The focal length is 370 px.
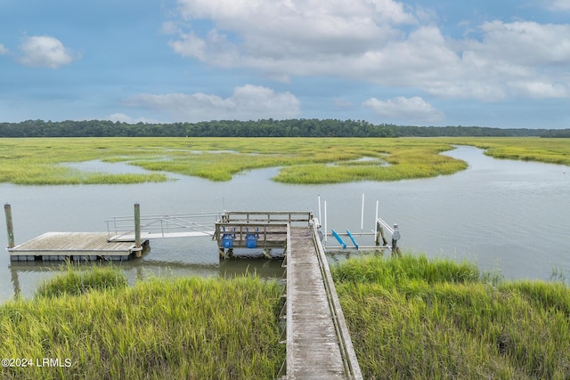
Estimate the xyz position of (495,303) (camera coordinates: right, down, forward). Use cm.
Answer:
(467, 251, 832)

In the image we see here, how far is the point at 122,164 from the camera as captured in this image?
43.1 metres

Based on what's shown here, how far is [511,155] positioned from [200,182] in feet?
160

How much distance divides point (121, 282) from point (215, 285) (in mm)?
3276

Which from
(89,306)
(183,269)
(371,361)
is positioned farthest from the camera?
(183,269)

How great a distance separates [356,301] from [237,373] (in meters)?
3.68

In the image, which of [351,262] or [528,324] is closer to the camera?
[528,324]

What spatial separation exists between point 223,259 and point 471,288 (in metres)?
8.77

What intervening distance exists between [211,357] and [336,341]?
2.19 meters

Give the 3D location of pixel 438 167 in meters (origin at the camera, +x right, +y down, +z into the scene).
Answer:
(15.57, -2.26, 38.00)

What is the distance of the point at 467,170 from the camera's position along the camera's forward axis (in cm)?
3934

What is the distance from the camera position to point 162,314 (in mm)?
7984

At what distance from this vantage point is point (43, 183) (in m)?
29.1

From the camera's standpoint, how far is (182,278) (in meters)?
9.81

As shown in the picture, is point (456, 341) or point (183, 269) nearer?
point (456, 341)

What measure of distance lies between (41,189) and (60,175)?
4728 millimetres

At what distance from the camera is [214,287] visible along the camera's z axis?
375 inches

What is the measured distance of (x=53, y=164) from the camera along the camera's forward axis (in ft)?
132

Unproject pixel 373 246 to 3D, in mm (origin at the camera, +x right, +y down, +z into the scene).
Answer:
(3610, 2286, 15273)

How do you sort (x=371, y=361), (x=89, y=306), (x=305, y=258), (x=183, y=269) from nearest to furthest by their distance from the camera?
1. (x=371, y=361)
2. (x=89, y=306)
3. (x=305, y=258)
4. (x=183, y=269)

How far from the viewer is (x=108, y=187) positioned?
28.2 meters

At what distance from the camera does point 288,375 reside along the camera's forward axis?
5594 mm

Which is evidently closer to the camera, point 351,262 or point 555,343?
point 555,343
